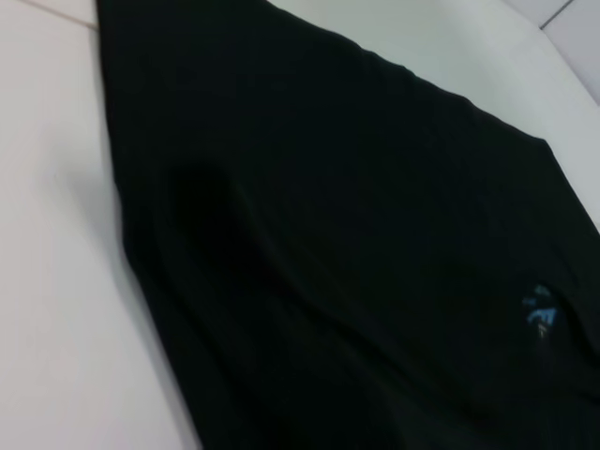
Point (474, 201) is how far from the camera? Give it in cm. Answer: about 45 cm
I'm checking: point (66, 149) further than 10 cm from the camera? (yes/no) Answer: yes
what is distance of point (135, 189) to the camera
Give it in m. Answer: about 0.24 m
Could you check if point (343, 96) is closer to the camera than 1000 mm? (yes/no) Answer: yes
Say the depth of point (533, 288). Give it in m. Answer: about 0.42 m
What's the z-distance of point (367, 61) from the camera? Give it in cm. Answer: about 49 cm
